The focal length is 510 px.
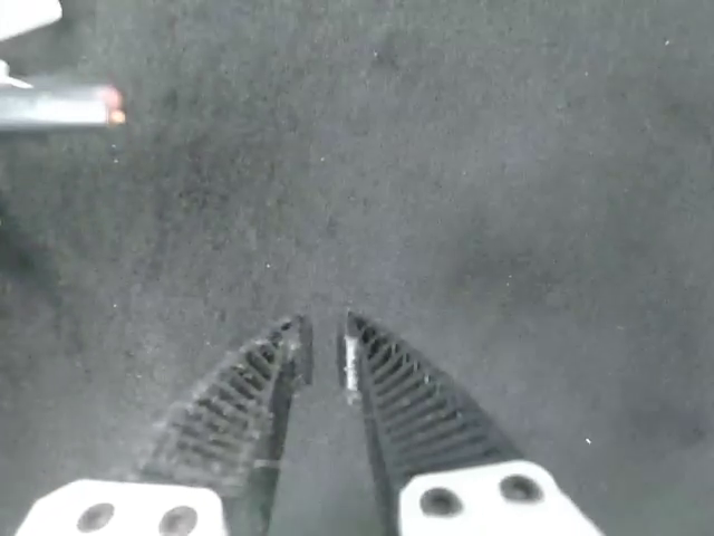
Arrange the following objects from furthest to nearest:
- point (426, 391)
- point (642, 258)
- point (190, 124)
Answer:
1. point (642, 258)
2. point (190, 124)
3. point (426, 391)

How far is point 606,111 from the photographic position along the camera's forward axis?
0.199 meters

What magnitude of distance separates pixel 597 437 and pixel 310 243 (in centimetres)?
14.5

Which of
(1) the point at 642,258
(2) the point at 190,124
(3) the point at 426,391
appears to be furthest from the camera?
(1) the point at 642,258

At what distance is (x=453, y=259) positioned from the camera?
200 millimetres

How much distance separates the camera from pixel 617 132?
20.0 cm

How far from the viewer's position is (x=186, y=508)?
73 millimetres

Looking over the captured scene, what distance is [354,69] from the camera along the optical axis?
188 mm

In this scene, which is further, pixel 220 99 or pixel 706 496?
pixel 706 496

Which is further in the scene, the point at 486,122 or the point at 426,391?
the point at 486,122

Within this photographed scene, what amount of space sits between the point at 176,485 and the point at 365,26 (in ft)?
0.540

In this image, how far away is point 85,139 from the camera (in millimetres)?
181

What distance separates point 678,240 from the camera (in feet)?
0.681

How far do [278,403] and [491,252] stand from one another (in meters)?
0.124

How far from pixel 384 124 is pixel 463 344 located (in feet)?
0.302

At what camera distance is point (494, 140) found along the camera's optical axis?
0.196 m

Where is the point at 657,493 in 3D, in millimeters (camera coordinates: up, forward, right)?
(-101, 220, 134)

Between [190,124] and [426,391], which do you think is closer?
[426,391]

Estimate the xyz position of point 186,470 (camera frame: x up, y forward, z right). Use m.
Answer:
(-0.034, 0.082, -0.026)

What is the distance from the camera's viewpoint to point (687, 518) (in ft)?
0.734

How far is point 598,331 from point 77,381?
0.205m

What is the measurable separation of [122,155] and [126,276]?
0.144 feet

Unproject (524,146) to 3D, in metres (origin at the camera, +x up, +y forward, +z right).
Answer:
(0.044, 0.197, 0.067)
